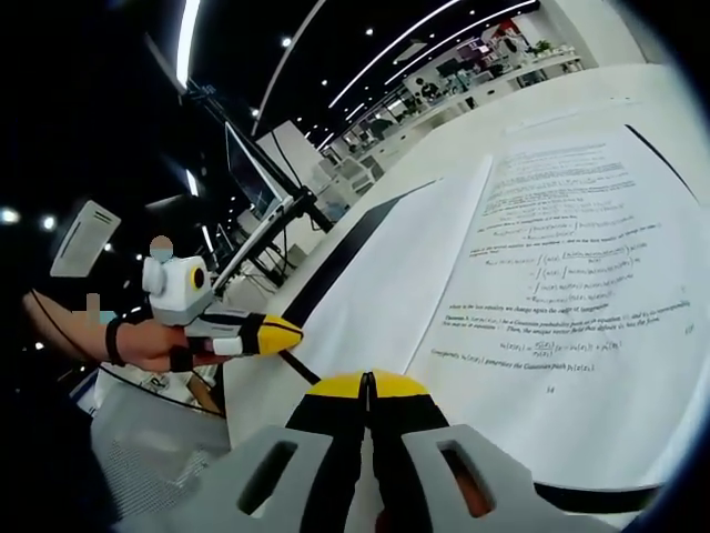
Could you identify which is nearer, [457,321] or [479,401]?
[479,401]

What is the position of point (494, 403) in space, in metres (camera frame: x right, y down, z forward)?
(0.051, 0.051, 0.071)

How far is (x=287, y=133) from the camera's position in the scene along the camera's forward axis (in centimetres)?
412.4

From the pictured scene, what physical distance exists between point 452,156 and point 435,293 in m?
0.358

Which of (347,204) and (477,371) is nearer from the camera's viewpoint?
(477,371)

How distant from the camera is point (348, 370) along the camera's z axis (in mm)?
150

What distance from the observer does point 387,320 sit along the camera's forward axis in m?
0.163

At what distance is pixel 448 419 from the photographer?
79 millimetres

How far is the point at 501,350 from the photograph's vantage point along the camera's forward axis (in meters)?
0.086

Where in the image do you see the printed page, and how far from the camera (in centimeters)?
[555, 268], 9.0 centimeters

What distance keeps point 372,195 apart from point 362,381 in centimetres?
54.0

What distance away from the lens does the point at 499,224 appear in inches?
5.77

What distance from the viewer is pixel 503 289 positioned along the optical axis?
109 millimetres

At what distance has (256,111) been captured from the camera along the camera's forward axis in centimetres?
307.6

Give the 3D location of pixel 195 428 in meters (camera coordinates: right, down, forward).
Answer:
(-0.214, 0.199, 0.190)

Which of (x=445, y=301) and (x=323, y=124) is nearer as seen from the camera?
(x=445, y=301)

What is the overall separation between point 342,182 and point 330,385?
362.4cm

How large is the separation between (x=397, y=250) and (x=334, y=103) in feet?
19.395
